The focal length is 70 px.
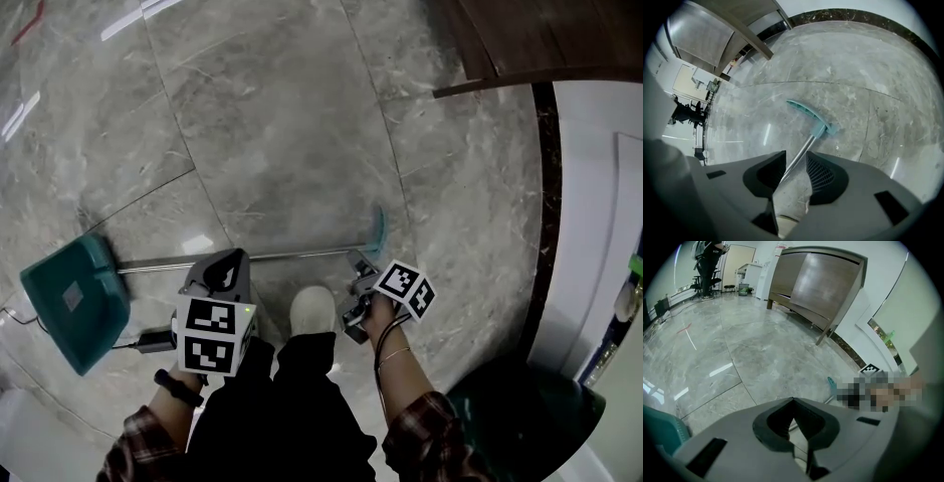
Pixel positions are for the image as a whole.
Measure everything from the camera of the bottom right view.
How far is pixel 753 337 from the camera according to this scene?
0.367 metres

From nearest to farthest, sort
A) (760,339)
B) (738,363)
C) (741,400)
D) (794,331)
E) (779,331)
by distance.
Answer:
(741,400)
(738,363)
(760,339)
(779,331)
(794,331)

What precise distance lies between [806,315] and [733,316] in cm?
62.5

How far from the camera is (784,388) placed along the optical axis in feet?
0.876

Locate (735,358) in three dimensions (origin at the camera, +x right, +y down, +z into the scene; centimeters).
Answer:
(-24.8, -1.8, 25.8)

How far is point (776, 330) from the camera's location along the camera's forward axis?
0.493m

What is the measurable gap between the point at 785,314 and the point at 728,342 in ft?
2.614

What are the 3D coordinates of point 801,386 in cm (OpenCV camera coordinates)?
(3.9, 10.5, 29.8)

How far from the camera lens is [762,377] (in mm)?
260

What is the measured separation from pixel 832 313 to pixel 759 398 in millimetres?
615

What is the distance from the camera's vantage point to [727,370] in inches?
8.50

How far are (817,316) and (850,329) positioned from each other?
0.556 metres

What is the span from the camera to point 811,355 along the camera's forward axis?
46.4 centimetres

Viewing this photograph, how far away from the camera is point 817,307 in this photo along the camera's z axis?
0.415 metres

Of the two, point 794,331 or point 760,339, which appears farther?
point 794,331

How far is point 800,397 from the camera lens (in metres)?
0.266

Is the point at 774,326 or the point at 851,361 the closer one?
the point at 774,326

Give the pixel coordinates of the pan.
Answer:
[662, 429]
